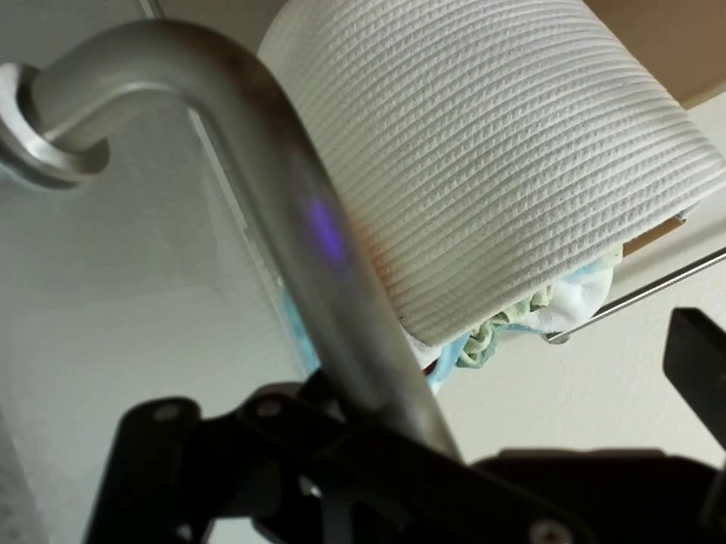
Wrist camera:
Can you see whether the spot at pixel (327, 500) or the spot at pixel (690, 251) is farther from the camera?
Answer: spot at pixel (690, 251)
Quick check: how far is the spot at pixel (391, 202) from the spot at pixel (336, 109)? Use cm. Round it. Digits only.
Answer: 9
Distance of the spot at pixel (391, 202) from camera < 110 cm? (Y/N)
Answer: Y
